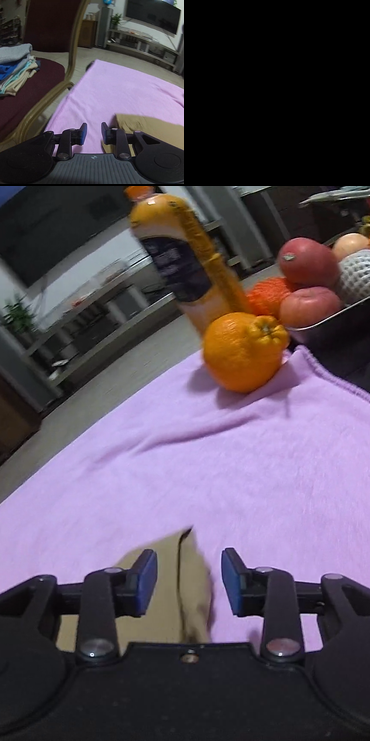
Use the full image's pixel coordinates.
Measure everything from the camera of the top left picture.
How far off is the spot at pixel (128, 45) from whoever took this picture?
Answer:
The depth is 205.0 cm.
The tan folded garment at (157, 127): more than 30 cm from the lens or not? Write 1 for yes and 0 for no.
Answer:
0
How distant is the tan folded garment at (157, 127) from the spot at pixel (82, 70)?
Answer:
About 120.4 cm.
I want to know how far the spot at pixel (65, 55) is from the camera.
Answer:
That's 174.3 cm.
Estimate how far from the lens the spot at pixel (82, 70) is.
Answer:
Approximately 131.8 cm.
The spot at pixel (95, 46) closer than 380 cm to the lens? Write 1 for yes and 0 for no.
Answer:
1
